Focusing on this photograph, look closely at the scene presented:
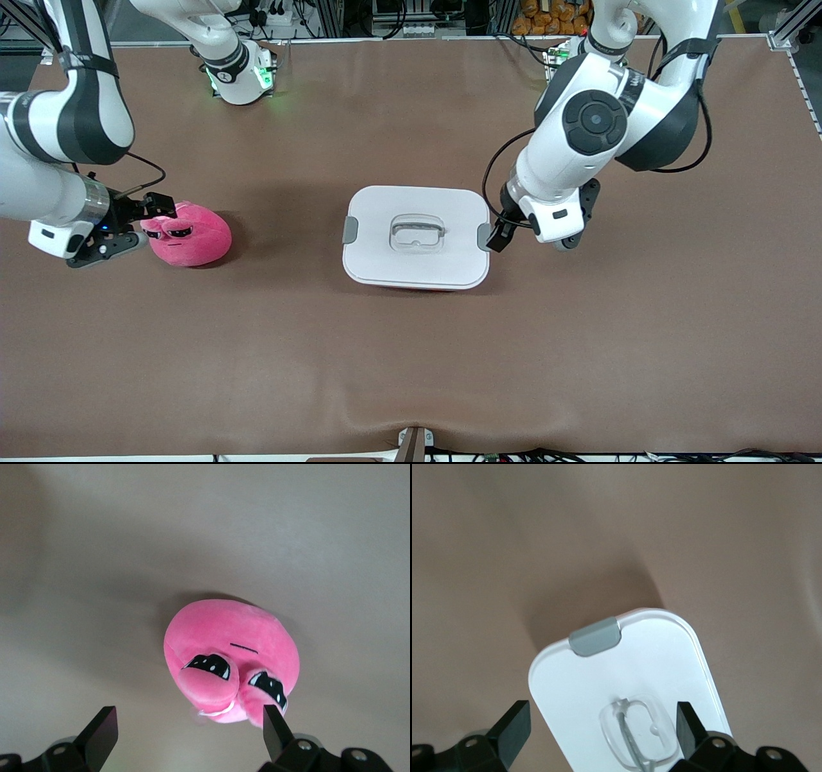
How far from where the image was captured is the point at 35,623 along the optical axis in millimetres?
430

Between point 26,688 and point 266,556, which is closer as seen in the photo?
point 266,556

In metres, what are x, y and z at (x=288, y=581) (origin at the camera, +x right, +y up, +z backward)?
(0.122, 0.056, -0.369)

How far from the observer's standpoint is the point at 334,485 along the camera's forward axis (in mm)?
326

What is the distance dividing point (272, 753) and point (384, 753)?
461 millimetres

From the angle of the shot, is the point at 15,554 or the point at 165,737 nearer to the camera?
the point at 15,554

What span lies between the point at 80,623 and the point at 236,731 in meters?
0.34

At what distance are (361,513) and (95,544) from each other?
384 mm

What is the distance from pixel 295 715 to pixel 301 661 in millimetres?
107

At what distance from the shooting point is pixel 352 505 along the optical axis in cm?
33.1

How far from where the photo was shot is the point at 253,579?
373 mm

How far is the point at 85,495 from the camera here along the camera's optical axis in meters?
0.36

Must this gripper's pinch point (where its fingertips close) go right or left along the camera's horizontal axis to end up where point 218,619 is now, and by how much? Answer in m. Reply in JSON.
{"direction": "right", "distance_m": 0.025}

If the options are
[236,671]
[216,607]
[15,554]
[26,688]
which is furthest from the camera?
[26,688]

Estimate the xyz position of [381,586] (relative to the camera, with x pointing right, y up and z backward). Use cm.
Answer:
(25.5, 4.8, -35.9)

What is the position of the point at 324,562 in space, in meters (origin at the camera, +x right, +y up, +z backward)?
(0.169, 0.083, -0.356)

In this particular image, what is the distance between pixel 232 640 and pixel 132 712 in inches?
11.69

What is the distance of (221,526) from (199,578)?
81 mm

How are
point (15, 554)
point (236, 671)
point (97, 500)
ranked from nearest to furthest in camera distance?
1. point (236, 671)
2. point (97, 500)
3. point (15, 554)

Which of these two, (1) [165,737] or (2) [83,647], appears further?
(1) [165,737]

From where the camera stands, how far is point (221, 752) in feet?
1.57

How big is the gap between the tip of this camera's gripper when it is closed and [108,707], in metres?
0.05

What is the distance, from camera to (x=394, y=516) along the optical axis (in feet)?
1.08

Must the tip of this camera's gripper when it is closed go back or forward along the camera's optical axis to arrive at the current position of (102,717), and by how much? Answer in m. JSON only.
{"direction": "back", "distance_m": 0.032}

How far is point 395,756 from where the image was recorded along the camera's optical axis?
0.45m

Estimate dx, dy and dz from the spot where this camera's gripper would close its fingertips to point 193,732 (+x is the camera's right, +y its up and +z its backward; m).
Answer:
(-0.014, -0.158, -0.307)

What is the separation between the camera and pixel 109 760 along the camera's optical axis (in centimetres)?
51.3
